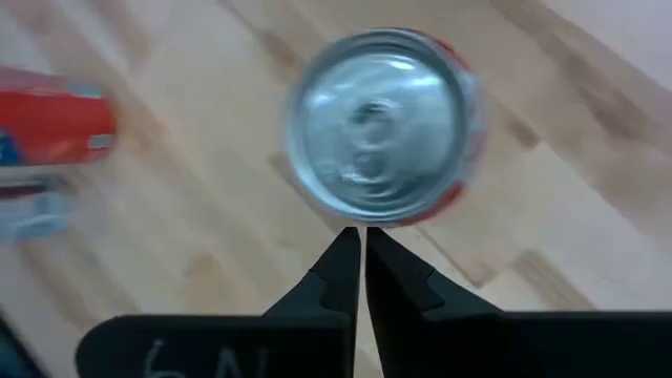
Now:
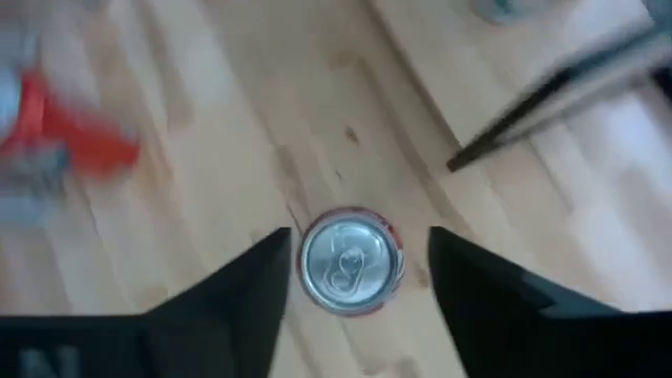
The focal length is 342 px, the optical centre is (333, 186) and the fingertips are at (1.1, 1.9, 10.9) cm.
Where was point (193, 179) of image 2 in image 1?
[182, 120]
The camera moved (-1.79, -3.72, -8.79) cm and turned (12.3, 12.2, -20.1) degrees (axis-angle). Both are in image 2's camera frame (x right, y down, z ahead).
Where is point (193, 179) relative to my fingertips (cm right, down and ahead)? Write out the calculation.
Same point in image 1: (182, 120)
Lens distortion: small
Without the rotation = (182, 120) rotated by (-12.3, -12.2, 20.1) degrees = (117, 125)
Parallax in x = 117 - 193 = -76 px
Pixels from centre = 117 - 333 = -216 px
Depth = (focal length * move right - pixels from centre * move ahead) / parallax = (342 * (-1.79) - (-216) * (-8.79)) / (-76) = (-612.18 - 1898.64) / (-76) = -2510.82 / (-76) = 33.0 cm
Right of the camera = (x - centre x) * depth / focal length = (193 - 333) * 33.0 / 342 = -13.5 cm
Down from the camera = (y - centre y) * depth / focal length = (179 - 186) * 33.0 / 342 = -0.7 cm
From the fingertips = (right, down, depth) - fingertips = (-13.5, -0.7, 33.0) - (1.1, 1.9, 10.9) = (-14.6, -2.6, 22.1) cm
Between the fingers? no
